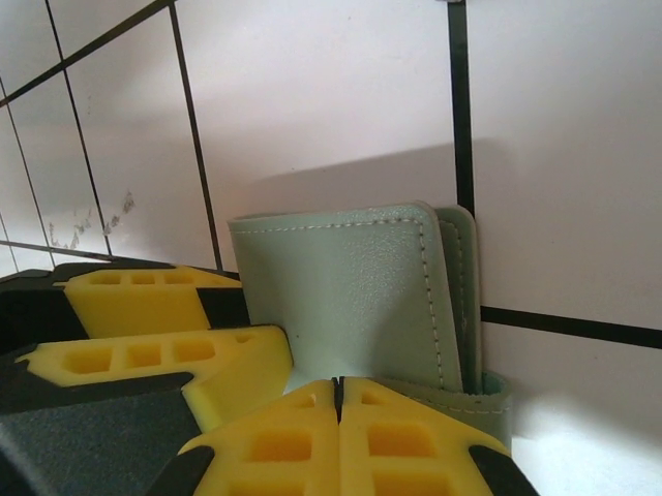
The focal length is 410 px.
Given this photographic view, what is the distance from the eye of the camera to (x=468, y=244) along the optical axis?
3.58 inches

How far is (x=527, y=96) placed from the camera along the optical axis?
0.264 ft

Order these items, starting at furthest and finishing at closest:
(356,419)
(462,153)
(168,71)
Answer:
(168,71)
(462,153)
(356,419)

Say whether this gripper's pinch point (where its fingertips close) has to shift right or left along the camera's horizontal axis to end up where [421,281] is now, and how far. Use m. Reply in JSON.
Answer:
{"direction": "right", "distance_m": 0.017}

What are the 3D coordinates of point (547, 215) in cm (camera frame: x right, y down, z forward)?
(4.5, -0.8, 8.4)

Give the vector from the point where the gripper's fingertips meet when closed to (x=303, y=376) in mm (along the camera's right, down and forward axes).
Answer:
(-10, 2, 26)

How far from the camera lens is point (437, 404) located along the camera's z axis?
9.1cm

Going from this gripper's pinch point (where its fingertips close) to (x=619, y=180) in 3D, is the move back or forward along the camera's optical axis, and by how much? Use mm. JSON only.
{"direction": "back", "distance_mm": 18}

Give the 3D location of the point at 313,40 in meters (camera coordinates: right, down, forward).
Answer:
(-0.004, -0.056, 0.108)

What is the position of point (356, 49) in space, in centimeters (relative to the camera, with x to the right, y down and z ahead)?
(0.6, -5.0, 10.1)

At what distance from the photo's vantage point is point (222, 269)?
161mm

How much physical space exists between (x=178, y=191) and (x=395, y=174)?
0.101 meters

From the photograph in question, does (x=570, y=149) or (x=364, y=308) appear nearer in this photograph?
(x=570, y=149)

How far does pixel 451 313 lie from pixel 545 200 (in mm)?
30

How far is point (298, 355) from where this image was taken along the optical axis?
118 mm

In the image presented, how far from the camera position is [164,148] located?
0.164 metres

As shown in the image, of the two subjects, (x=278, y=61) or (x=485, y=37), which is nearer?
(x=485, y=37)

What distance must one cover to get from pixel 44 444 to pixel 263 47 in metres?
0.112

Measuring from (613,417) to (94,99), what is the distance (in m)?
0.227

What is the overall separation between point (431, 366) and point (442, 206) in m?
0.037

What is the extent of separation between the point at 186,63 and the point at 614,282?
0.143 meters

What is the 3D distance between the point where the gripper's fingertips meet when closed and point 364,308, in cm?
2.2

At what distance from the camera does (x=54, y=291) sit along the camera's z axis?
124 mm

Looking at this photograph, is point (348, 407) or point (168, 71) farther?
point (168, 71)

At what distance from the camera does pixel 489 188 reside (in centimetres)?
9.0

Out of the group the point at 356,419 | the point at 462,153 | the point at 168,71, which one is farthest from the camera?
the point at 168,71

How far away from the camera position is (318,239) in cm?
10.3
